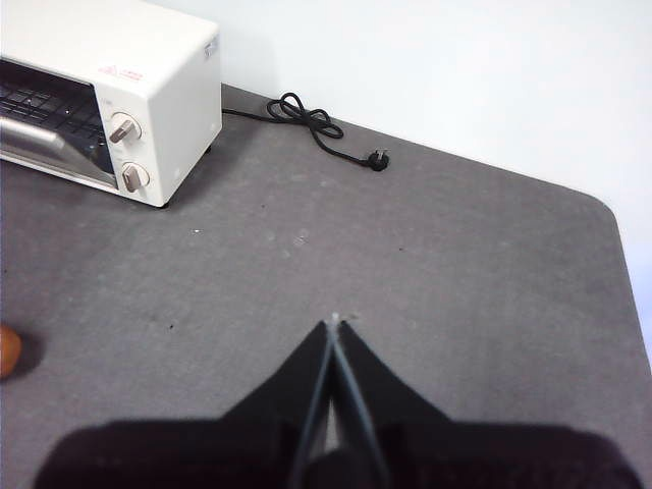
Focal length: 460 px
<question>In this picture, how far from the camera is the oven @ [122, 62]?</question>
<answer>0.53 m</answer>
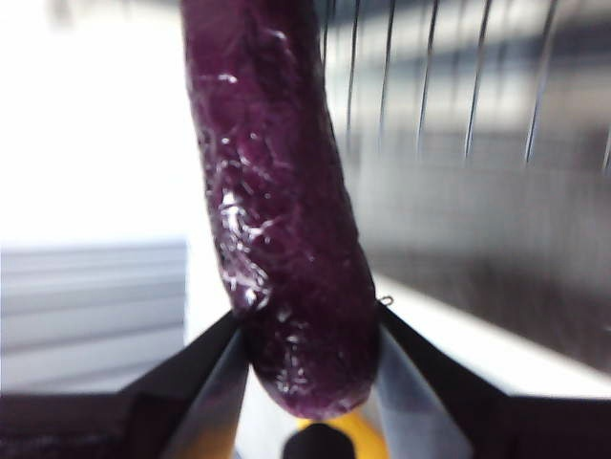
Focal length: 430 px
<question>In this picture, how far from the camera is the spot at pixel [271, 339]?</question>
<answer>0.10 m</answer>
